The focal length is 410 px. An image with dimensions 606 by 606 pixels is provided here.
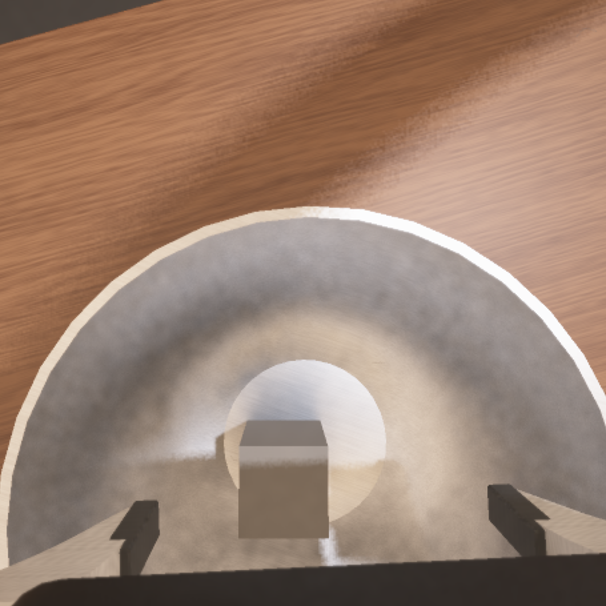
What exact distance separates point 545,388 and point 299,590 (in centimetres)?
10.9

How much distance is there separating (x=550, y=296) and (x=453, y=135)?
83mm

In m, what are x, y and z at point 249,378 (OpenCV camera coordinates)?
(-0.023, 0.032, 0.175)

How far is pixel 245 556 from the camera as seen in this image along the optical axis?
0.558ft

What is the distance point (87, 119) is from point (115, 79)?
0.073 ft

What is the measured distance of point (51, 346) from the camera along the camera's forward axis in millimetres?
175

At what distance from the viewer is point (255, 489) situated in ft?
0.473

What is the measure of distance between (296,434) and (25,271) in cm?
13.6

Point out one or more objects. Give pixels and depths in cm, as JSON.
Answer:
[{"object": "block", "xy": [283, 480], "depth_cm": 14.5}, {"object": "bowl", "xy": [333, 349], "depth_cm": 17.5}]

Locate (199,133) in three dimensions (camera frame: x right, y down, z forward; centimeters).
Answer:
(-4.7, -7.6, 17.7)

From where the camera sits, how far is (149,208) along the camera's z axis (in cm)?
17.6

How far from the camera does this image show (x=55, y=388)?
4.52 inches

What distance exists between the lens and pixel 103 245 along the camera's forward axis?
17.6cm

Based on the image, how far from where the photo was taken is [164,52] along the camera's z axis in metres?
0.176

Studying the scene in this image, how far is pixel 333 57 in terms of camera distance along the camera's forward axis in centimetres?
18.0
